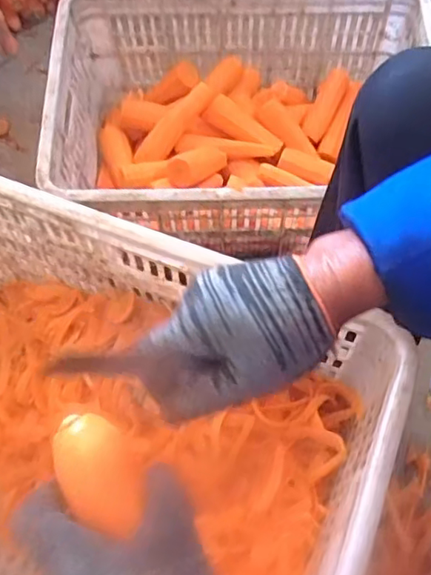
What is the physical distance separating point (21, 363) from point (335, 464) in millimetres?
437

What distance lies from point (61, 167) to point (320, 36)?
449 millimetres

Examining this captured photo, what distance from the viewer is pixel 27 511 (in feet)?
1.083

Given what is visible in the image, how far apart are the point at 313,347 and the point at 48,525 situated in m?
0.181

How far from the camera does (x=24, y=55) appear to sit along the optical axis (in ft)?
3.801

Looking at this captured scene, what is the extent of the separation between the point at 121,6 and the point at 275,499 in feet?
2.361

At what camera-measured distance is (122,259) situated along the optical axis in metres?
0.676

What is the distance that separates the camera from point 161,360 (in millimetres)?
345

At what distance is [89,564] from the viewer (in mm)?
313

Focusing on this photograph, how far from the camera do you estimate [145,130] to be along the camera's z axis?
944 mm

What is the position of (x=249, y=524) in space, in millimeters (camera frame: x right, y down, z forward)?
(42, 278, 679)

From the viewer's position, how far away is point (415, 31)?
86.2 cm

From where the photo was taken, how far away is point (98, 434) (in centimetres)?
34.6

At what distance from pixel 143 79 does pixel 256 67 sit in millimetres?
192

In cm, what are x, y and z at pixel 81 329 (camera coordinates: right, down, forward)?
(-16.9, 5.5, 76.1)

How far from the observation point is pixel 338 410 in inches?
29.31

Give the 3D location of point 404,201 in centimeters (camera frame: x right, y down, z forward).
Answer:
(12.1, -5.4, 36.4)

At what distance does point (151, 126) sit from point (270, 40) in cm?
22.9
